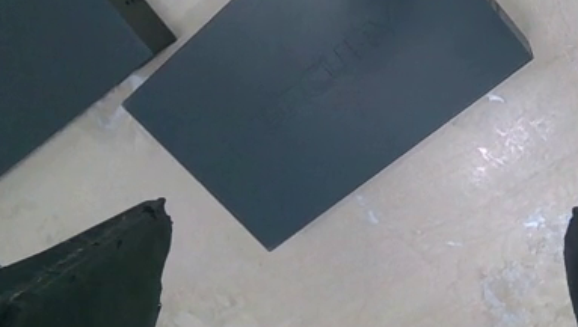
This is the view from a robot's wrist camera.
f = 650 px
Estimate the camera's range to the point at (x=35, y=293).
100 mm
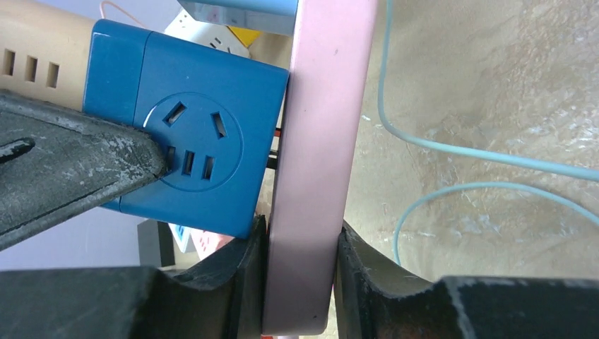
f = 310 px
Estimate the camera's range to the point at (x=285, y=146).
106 mm
